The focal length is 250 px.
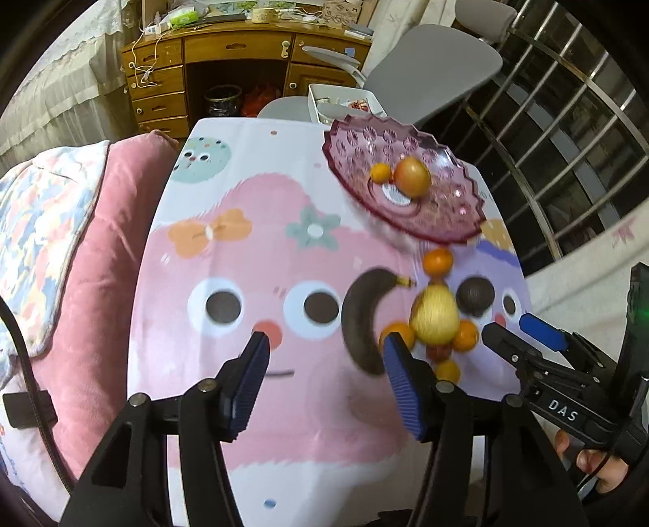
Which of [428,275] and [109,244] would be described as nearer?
[428,275]

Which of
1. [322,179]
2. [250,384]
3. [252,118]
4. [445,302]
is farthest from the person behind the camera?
[252,118]

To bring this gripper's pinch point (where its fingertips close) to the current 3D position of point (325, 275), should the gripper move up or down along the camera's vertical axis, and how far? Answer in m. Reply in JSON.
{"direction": "up", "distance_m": 0.034}

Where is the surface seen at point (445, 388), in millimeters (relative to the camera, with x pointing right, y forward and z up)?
(43, 73, -40)

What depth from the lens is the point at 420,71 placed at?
1.672 ft

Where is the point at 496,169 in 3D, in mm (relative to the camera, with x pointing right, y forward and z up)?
(515, 561, 313)

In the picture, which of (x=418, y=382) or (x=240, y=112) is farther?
(x=240, y=112)

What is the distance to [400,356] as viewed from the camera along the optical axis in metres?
0.098

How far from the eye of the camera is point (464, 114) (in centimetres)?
63.8

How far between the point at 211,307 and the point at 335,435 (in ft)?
0.640

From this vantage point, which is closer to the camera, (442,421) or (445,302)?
(442,421)

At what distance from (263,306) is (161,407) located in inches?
8.14

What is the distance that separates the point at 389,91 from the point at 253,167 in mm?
614

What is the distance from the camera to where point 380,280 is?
288 mm

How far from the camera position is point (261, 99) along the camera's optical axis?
1.123 m

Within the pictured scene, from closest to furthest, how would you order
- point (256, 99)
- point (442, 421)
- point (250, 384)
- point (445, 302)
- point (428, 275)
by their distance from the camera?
point (442, 421) < point (250, 384) < point (445, 302) < point (428, 275) < point (256, 99)

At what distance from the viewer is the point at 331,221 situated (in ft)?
1.103

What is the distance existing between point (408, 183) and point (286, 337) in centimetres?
28.2

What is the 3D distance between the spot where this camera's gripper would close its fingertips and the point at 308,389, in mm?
144

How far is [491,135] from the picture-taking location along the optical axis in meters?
0.547

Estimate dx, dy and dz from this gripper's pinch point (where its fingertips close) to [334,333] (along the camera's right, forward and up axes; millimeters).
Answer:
(12, 145, -31)

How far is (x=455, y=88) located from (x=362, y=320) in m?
0.598

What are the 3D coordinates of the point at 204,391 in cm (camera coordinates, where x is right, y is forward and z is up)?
(-4.0, 7.2, -4.0)

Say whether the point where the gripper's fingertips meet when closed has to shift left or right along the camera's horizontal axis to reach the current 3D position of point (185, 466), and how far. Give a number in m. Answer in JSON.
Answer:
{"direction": "left", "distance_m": 0.034}

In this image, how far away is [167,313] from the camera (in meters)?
0.241

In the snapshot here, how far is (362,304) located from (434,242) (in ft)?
0.375

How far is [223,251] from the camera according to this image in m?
0.286
